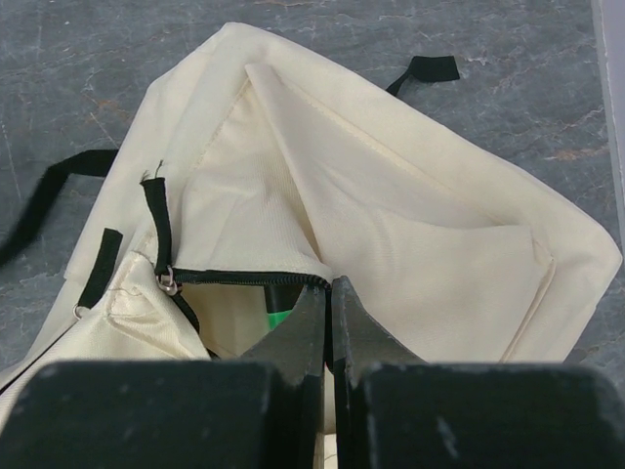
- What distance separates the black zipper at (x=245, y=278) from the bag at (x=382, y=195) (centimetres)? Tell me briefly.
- The Euclidean distance from the black zipper at (x=245, y=278) to the bag at (x=382, y=195) measures 11.3 cm.
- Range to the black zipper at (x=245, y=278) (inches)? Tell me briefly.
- Measured from the camera, the black zipper at (x=245, y=278) is 7.1 in away.
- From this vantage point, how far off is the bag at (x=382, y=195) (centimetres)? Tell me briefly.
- The distance between the lens and the bag at (x=382, y=195) is 25.6 cm.
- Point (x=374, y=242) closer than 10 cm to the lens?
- no
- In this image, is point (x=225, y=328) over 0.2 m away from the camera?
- yes
